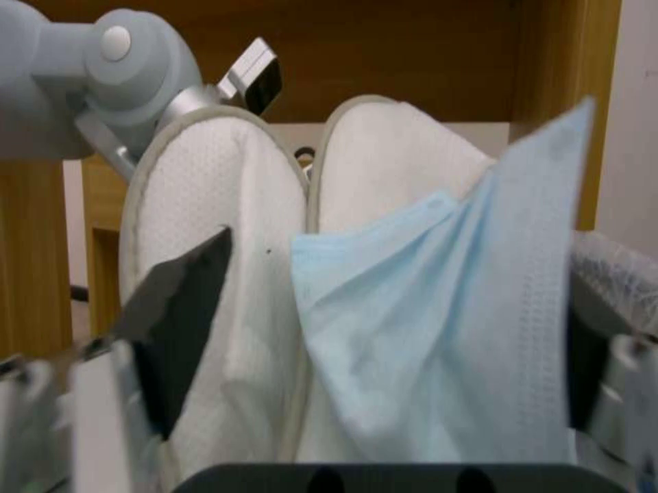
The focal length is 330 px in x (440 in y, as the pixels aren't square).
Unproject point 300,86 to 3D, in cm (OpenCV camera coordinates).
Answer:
(-6.4, -26.9, 74.4)

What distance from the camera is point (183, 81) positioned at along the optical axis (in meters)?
0.275

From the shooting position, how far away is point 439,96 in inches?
25.27

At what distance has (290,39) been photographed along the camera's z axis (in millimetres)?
722

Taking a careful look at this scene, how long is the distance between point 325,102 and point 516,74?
37.1 centimetres

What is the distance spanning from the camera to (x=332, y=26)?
68.9 centimetres

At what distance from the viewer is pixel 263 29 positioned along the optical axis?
0.731 metres

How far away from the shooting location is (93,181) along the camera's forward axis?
0.603m

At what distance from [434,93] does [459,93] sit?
4.6cm

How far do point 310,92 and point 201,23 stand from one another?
29.1cm

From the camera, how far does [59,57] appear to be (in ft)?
0.863

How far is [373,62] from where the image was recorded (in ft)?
2.233

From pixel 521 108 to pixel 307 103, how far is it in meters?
0.426

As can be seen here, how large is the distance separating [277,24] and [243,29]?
8.4 centimetres

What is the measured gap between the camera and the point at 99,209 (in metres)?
0.610

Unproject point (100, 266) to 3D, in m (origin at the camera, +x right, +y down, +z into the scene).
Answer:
(-0.436, 0.028, 0.631)

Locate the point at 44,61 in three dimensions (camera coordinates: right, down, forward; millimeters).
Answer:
(-228, -111, 264)
